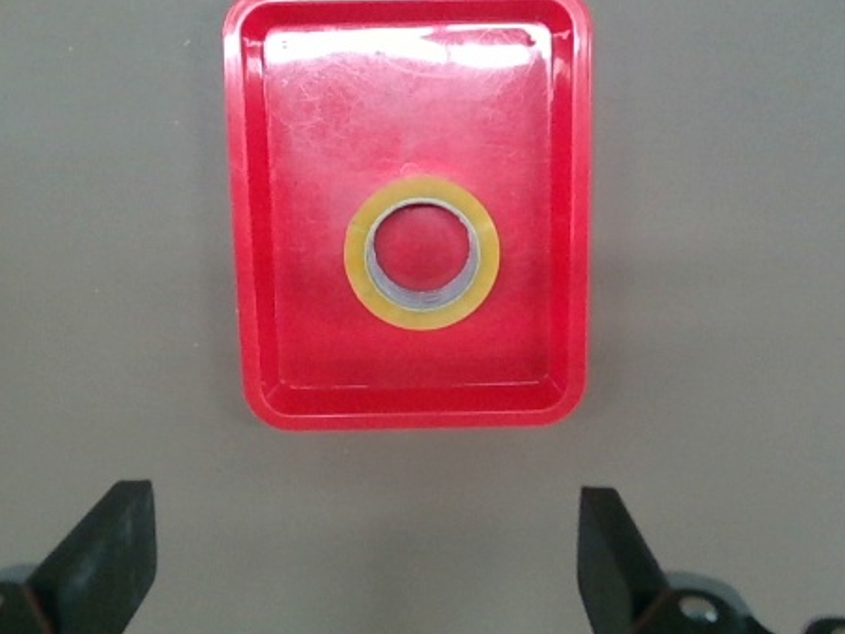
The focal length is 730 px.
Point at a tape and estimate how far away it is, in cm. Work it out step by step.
Position in the image: (419, 311)
Edges: (368, 200), (476, 308)
Size in pixels = √((476 − 368)² + (308 − 200)²) = 153 px
True size ≈ 11.0 cm
Distance from the camera = focal length × true size / size in pixels = 730 × 11.0 / 153 = 52.5 cm
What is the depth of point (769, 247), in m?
0.57
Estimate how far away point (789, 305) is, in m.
0.57
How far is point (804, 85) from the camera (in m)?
0.55
